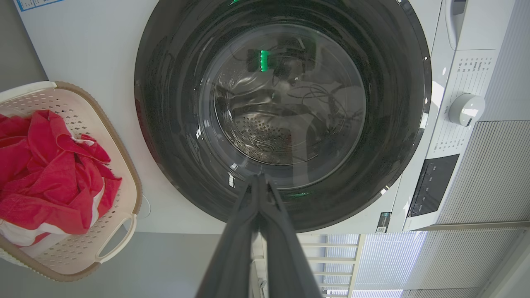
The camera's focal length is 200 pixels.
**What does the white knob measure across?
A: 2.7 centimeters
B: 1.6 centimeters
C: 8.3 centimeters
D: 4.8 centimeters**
D

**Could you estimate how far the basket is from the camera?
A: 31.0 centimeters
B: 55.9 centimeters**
A

